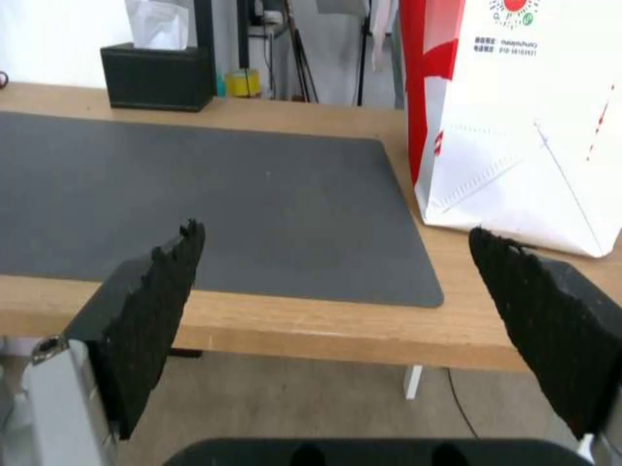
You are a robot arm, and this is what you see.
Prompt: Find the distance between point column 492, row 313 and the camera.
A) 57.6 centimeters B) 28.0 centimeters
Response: B

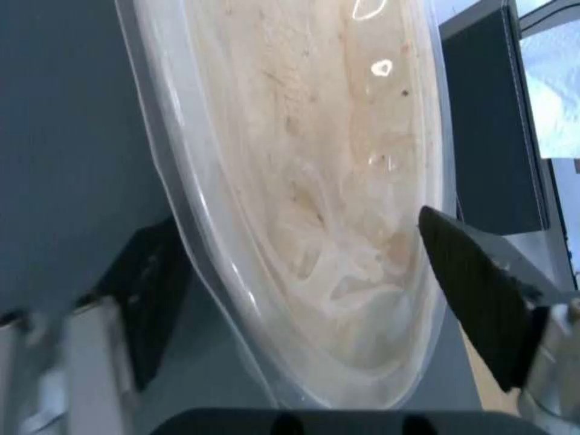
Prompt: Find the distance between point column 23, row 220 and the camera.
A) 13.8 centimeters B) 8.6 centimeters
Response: B

